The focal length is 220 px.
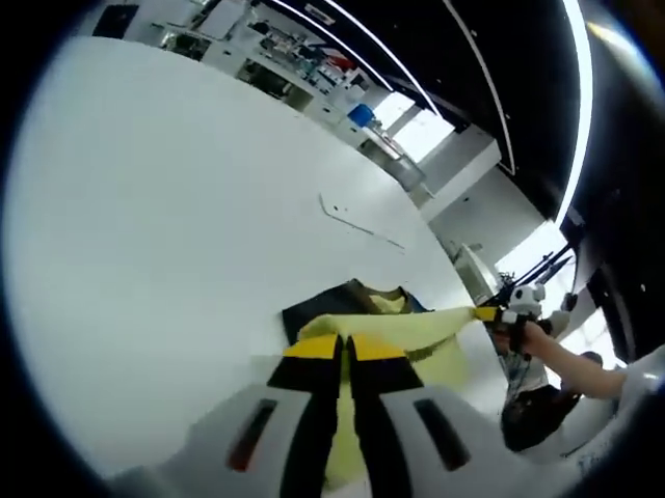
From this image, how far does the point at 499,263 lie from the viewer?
3.976 metres

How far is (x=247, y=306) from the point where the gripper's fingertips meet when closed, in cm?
8.9

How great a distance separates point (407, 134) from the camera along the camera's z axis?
5541mm

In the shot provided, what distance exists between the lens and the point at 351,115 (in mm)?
2300

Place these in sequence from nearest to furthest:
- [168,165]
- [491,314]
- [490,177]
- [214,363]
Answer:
[214,363]
[168,165]
[491,314]
[490,177]

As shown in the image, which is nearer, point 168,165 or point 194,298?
point 194,298

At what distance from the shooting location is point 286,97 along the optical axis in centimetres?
240.2

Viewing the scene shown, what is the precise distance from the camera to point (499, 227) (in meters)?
4.108

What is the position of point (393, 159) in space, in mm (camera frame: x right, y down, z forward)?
(700, -1162, 2832)

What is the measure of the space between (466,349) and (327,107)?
89.54 inches

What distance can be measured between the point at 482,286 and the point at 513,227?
3291 mm

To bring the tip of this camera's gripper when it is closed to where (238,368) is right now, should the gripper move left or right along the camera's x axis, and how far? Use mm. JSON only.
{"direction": "left", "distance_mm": 73}

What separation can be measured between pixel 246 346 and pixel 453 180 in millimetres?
4753

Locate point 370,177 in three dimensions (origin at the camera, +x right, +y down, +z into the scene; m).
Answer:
(0.099, -0.232, 0.755)

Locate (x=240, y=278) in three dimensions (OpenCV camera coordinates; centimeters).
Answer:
(-9.1, 3.2, 17.9)

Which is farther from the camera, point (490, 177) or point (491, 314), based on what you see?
point (490, 177)

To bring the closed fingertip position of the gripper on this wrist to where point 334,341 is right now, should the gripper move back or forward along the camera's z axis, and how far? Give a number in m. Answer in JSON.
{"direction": "back", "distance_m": 0.021}

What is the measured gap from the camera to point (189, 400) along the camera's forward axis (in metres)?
0.085

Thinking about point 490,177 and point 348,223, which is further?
point 490,177

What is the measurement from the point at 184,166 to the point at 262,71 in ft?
9.757

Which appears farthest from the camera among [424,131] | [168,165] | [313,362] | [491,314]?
[424,131]

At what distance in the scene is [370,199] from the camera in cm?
58.9

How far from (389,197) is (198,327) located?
2.409ft

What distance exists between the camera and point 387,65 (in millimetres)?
4645

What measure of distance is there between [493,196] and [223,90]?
5597 millimetres

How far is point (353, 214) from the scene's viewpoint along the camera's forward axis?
443mm

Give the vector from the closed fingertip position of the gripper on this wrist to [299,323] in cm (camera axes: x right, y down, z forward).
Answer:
(-3.6, 2.2, 6.3)
